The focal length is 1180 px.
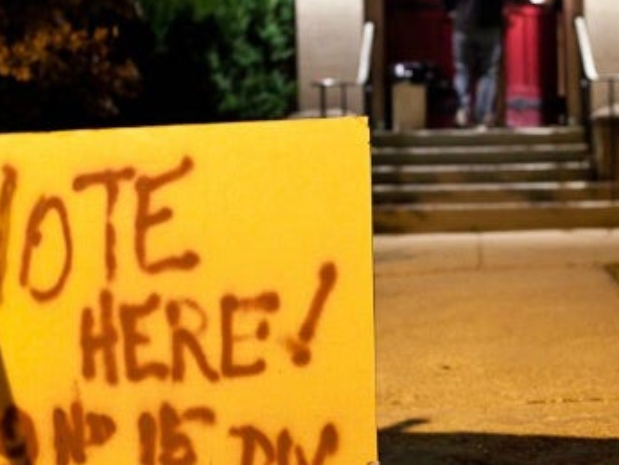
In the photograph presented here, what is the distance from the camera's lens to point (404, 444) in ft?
15.8

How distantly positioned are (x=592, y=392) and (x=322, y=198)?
246 cm

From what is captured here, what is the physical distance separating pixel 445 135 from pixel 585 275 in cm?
534

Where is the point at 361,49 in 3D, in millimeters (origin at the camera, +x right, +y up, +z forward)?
(631, 2225, 14216)

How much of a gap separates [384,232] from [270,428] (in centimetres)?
849

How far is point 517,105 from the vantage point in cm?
1482

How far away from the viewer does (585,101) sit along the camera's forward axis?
13397 mm

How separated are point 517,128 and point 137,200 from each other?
427 inches

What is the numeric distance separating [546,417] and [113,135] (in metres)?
2.36

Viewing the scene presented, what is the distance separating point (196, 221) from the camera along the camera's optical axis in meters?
3.68

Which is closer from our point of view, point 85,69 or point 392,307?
point 392,307

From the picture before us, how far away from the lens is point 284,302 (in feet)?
11.7

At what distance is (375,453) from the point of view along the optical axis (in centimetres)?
344

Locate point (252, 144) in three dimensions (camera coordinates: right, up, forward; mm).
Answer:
(-175, 269, 3606)

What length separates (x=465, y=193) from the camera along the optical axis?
40.3 feet

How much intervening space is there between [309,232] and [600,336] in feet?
10.8

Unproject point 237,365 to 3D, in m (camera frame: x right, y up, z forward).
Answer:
(-0.22, -0.40, 3.61)

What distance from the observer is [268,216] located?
3.58 metres

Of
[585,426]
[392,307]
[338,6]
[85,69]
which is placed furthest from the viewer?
[338,6]

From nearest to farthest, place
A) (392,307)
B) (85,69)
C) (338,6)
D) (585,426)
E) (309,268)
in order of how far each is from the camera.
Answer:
(309,268) → (585,426) → (392,307) → (85,69) → (338,6)

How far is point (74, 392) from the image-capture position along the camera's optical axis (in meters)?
3.82

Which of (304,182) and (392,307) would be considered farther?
(392,307)

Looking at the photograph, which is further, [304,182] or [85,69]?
[85,69]
